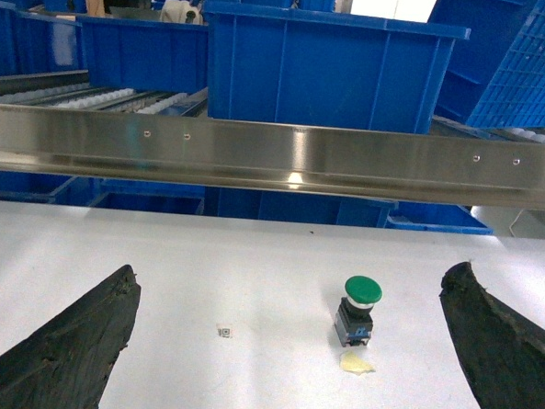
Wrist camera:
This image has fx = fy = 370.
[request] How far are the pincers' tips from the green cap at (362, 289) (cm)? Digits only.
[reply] 30.7
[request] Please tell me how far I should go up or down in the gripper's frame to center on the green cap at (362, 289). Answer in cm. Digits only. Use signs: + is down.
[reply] 20.5
